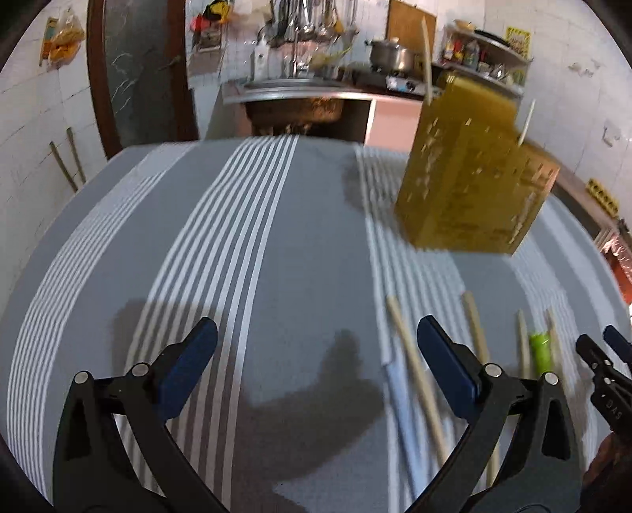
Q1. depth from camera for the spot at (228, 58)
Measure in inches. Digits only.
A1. 38.4

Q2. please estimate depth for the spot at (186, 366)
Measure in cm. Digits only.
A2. 7.5

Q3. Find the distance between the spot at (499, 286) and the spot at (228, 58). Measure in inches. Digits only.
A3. 59.3

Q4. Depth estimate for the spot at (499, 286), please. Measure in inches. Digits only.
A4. 7.6

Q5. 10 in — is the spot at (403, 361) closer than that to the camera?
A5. Yes.

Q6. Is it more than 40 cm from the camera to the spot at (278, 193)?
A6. No.

